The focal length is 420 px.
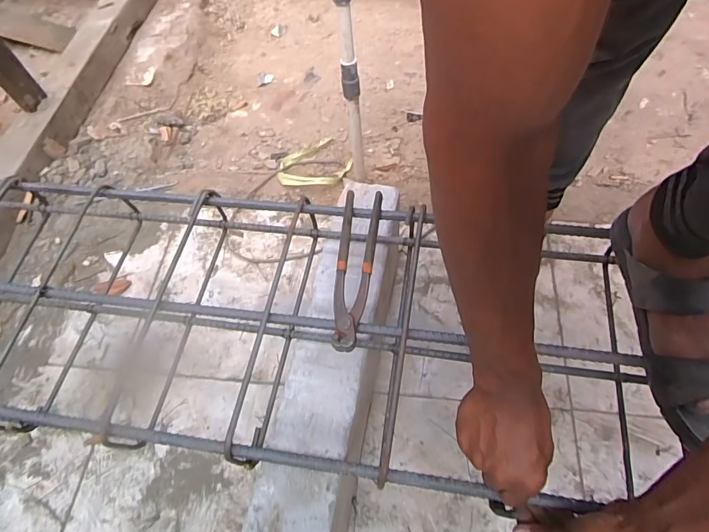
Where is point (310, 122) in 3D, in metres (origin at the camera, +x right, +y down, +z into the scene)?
(-0.123, -0.395, 1.143)

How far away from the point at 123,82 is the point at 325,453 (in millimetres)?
1192

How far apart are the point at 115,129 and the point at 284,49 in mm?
560

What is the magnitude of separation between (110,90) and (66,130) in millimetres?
184

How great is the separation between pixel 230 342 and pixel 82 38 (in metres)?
1.005

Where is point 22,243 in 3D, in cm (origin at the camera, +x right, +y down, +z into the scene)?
(-72.5, -4.9, 90.7)

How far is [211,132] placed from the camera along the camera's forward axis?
3.808 ft

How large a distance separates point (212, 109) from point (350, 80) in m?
0.631

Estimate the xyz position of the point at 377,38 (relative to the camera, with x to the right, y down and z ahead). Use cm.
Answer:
(6.9, -69.8, 127.3)

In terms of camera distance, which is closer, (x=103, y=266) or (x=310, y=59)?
(x=103, y=266)

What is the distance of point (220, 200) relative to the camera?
594 millimetres

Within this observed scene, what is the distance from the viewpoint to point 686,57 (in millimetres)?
1104

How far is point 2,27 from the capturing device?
49.95 inches

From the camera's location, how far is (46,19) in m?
1.363

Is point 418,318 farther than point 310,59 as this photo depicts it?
No

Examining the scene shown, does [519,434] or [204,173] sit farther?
[204,173]

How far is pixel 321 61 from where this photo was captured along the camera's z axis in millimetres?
1268

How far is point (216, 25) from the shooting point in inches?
53.16

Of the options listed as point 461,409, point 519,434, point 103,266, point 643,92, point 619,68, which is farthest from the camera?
point 643,92

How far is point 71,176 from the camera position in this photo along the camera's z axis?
99.5 centimetres

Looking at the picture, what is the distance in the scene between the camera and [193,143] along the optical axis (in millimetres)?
1143

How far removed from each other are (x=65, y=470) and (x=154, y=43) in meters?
1.160

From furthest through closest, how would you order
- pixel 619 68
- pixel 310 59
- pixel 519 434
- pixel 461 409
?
pixel 310 59
pixel 619 68
pixel 461 409
pixel 519 434
